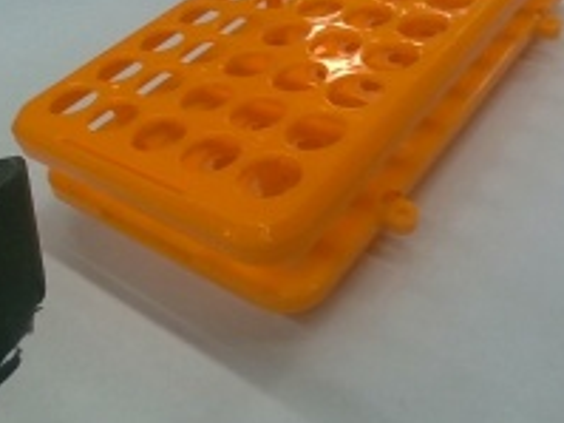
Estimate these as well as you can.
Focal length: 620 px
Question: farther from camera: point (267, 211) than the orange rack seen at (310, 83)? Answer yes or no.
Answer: no

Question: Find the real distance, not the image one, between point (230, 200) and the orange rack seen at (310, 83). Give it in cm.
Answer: 6.3 centimeters

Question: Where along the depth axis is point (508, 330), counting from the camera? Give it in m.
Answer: 0.181 meters

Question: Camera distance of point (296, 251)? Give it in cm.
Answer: 16.1 centimeters

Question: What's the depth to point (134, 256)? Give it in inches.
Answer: 8.9 inches

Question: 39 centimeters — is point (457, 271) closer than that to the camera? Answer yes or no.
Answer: yes

